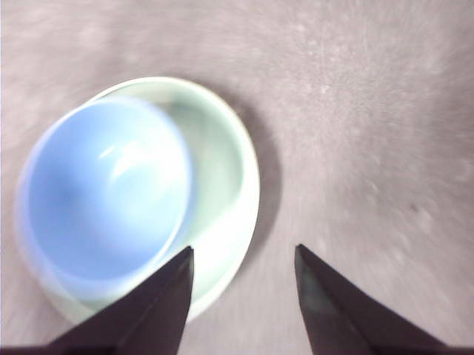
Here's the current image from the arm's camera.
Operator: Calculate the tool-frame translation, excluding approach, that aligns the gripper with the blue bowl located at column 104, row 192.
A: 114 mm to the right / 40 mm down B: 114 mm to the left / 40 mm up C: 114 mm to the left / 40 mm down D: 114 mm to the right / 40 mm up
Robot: C: 114 mm to the left / 40 mm down
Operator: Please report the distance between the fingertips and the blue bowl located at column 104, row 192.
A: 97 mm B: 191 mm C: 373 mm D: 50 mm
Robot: B: 191 mm
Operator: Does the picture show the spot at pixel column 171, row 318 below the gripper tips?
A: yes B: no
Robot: A: yes
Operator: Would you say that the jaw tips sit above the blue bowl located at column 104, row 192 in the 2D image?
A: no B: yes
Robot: A: no
